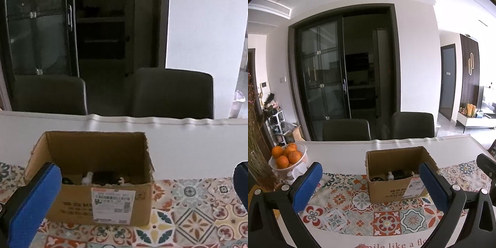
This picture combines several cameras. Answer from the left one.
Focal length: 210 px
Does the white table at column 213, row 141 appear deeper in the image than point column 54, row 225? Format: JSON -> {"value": true}
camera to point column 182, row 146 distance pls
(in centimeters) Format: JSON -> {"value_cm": 65}
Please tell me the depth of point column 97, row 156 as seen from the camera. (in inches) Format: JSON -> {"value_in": 20}
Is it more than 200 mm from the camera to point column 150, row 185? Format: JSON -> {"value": true}
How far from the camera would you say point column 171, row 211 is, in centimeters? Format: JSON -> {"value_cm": 45}
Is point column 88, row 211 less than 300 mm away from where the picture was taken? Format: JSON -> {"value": false}
